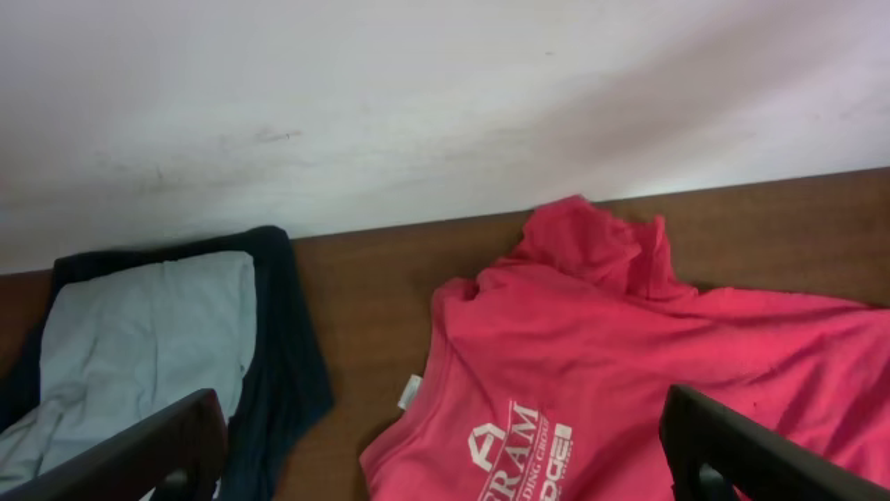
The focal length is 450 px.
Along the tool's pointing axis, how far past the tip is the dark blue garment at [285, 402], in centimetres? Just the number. 24.4
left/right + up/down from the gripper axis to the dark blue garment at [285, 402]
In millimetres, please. 149 to the left and 241 down
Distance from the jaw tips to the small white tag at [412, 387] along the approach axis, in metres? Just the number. 0.272
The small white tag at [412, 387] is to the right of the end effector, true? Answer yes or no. no
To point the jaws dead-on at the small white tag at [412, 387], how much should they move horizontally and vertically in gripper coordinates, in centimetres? 3.3 to the left and 24.6 down
